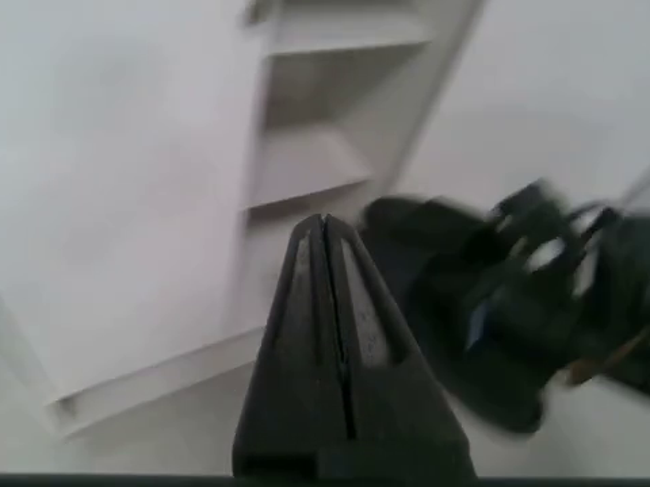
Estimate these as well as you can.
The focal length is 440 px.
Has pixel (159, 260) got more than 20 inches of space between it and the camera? no
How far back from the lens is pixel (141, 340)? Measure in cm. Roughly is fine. That's 31 centimeters.
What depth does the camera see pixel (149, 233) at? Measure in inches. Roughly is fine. Its depth is about 10 inches.
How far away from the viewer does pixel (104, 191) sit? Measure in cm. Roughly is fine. Roughly 22 centimeters from the viewpoint.
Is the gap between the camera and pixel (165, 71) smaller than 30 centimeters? yes
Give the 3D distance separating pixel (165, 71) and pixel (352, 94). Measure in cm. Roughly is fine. Roughly 25 centimeters in a straight line.
